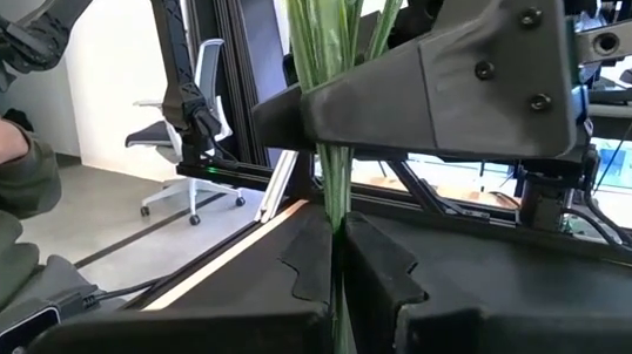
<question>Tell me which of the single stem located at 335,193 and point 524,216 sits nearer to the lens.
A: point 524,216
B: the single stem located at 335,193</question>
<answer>B</answer>
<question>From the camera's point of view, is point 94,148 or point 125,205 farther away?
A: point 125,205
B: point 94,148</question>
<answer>B</answer>
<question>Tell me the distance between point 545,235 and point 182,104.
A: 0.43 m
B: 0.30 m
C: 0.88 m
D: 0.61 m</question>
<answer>D</answer>
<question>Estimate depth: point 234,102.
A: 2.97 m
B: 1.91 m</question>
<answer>A</answer>
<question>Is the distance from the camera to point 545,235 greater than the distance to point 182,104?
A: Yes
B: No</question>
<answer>B</answer>
